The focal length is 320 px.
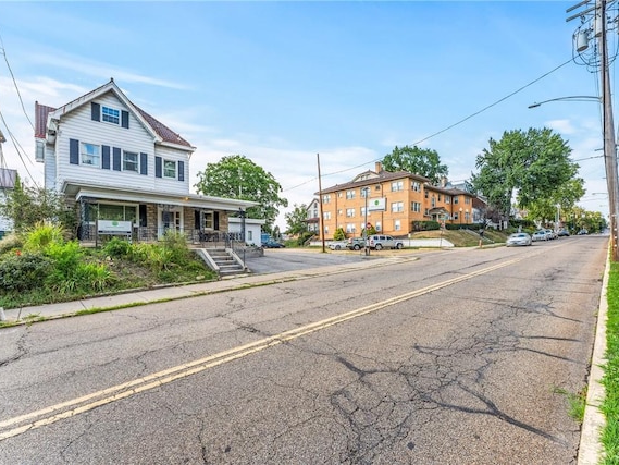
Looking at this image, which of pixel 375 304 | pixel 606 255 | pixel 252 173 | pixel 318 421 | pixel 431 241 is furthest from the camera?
pixel 252 173

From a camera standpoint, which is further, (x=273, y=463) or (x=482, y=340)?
(x=482, y=340)

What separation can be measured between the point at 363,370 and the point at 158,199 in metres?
16.8

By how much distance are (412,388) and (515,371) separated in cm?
145

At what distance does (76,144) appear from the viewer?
17718 millimetres

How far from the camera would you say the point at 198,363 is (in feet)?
14.3

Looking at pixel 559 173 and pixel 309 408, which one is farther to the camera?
pixel 559 173

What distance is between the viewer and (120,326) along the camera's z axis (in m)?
6.55

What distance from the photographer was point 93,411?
10.7ft

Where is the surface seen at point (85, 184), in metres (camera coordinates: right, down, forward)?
(-10.17, -2.18, 14.81)

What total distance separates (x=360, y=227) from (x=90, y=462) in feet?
149

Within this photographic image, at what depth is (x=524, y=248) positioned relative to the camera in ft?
87.7

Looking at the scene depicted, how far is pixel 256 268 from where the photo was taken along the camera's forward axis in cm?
1621

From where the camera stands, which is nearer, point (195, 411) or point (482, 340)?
point (195, 411)

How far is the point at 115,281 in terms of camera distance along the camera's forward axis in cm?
1049

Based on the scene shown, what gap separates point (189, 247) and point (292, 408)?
1303 centimetres

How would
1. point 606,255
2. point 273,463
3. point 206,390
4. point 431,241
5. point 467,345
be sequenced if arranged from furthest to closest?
point 431,241
point 606,255
point 467,345
point 206,390
point 273,463

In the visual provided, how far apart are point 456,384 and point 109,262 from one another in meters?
11.9

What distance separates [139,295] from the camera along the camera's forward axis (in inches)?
380

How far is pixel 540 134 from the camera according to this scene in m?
45.5

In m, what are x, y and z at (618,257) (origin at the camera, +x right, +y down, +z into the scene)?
(13.84, 1.12, 13.85)

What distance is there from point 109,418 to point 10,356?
327cm

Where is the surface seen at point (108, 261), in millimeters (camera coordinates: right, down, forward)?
(-7224, 1056, 11693)
